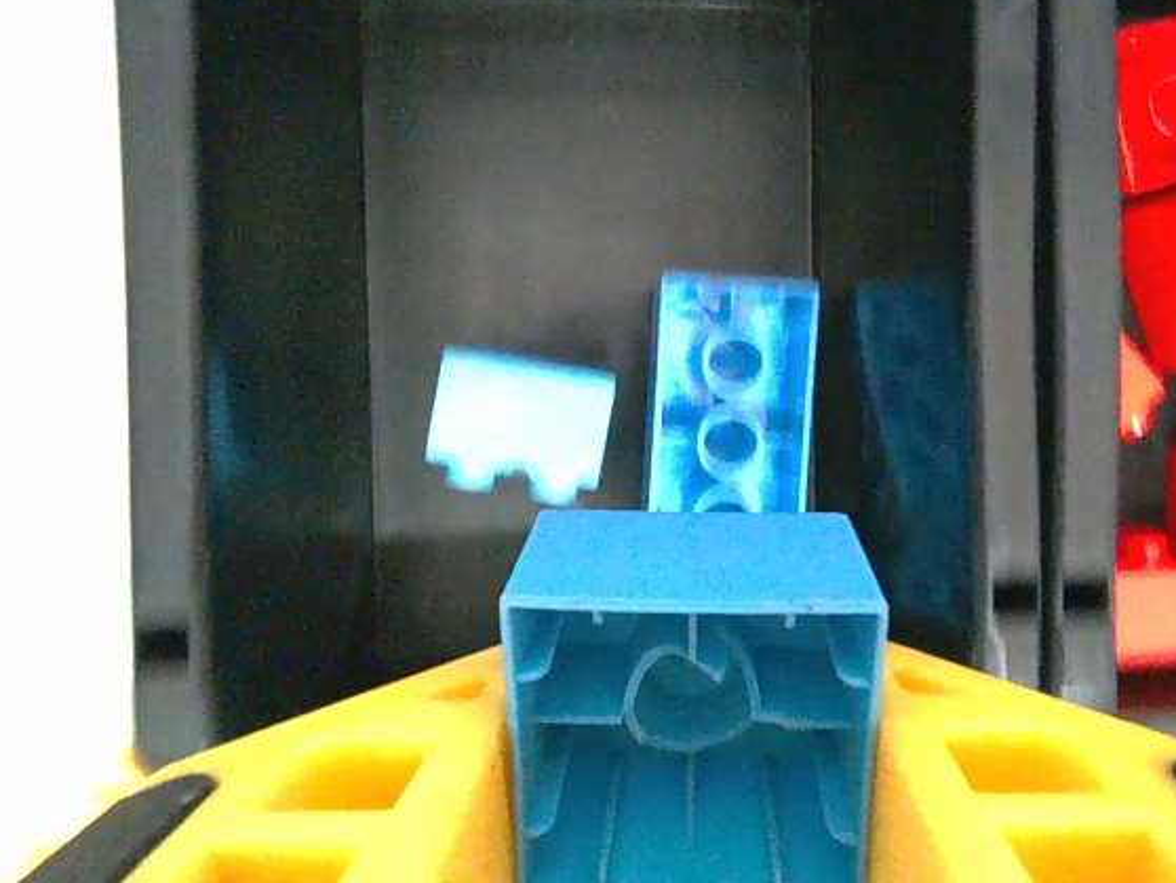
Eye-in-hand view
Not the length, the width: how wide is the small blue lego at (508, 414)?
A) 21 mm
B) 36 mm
A)

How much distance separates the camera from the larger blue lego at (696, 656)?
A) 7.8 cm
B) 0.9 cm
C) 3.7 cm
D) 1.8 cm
A)

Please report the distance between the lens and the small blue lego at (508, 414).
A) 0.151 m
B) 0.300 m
A)

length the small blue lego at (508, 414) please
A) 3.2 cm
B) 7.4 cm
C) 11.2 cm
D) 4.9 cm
A)

